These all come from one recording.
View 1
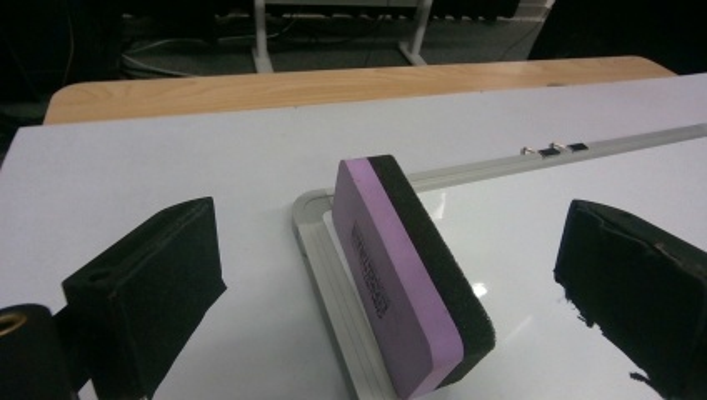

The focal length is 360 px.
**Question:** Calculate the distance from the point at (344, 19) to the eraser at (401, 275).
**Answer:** About 2201 mm

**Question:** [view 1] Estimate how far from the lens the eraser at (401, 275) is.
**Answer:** About 141 mm

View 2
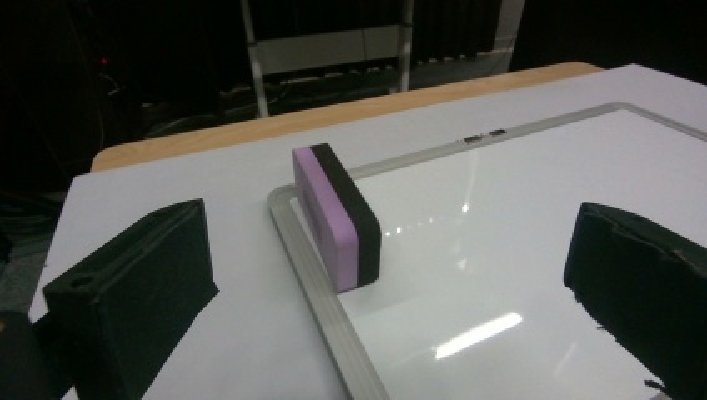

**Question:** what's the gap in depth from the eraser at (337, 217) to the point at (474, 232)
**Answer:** About 63 mm

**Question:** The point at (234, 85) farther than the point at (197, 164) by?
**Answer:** About 1565 mm

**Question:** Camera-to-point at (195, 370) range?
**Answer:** About 199 mm

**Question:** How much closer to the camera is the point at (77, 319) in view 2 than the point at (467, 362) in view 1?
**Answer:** 78 mm

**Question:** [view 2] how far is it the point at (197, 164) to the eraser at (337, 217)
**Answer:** About 223 mm

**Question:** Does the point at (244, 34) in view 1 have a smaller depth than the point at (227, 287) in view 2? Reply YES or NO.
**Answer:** NO

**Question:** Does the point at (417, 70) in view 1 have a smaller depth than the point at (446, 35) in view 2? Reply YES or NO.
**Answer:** YES

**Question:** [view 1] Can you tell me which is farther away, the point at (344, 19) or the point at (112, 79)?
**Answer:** The point at (344, 19)

